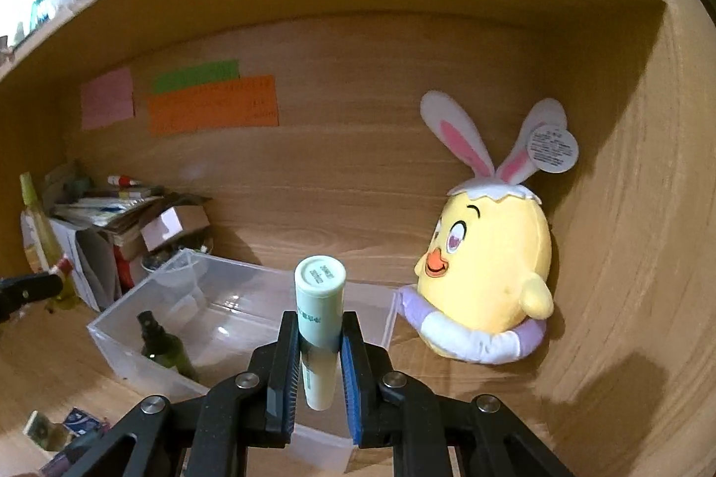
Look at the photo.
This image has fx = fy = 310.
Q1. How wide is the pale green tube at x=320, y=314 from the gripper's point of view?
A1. 1.4 centimeters.

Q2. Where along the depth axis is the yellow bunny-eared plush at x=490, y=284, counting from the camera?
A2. 21.4 centimeters.

